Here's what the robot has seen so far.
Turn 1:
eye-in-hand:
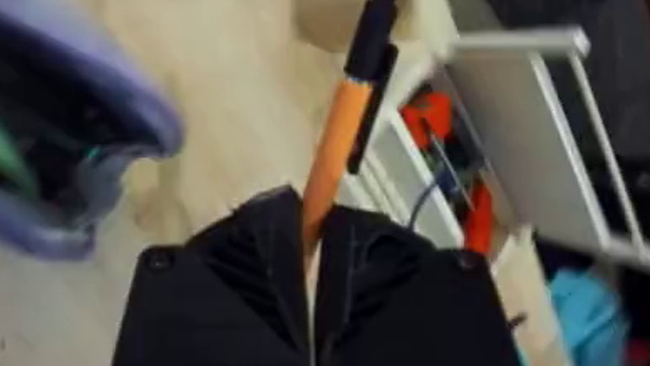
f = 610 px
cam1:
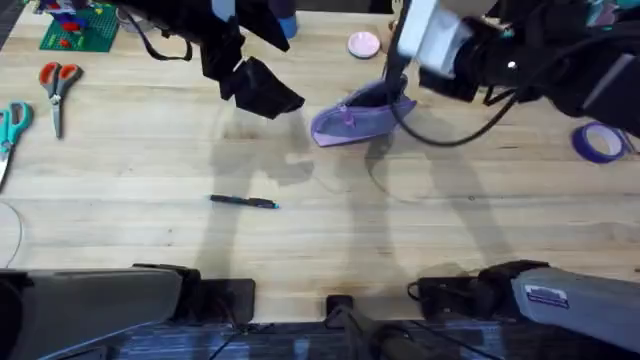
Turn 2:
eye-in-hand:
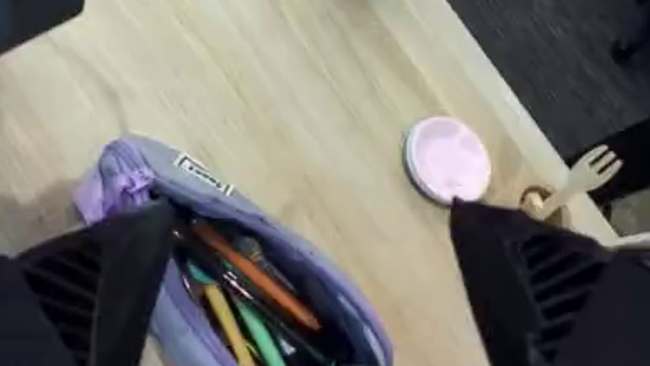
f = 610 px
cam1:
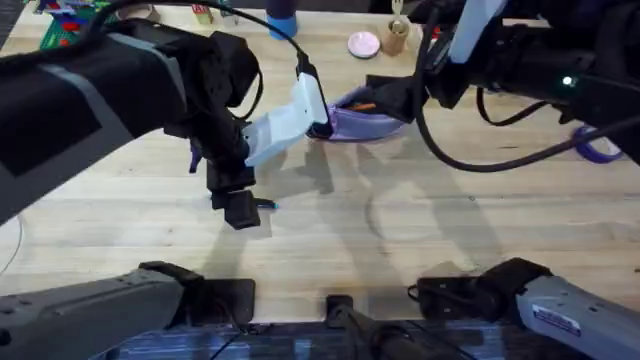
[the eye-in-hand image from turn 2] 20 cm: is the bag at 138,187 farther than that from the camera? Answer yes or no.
Yes
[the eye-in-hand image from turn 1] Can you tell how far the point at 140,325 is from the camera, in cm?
13.2
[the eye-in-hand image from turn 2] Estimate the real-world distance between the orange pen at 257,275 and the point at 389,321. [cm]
12.6
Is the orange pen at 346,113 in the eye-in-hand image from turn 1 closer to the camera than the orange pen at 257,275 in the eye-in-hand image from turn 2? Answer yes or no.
Yes
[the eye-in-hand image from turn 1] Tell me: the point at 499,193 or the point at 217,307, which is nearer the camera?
point at 217,307
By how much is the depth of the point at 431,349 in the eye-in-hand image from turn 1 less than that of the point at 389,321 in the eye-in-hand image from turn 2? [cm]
34.1
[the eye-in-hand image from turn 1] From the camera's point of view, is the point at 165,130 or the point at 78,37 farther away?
point at 165,130
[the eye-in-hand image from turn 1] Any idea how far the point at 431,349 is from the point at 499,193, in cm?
38.4
